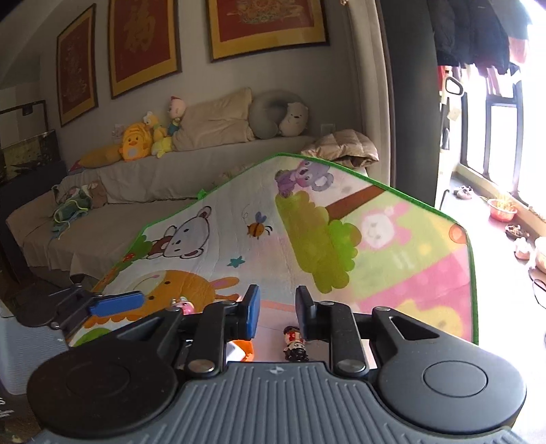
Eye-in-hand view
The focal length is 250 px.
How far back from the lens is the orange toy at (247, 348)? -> about 13.9 inches
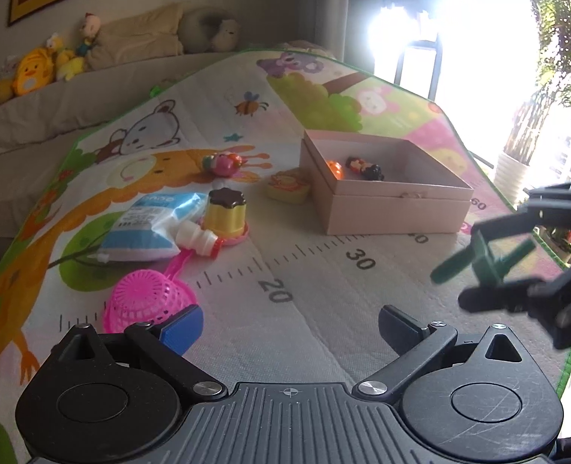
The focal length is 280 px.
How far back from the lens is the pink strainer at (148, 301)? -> about 7.0 inches
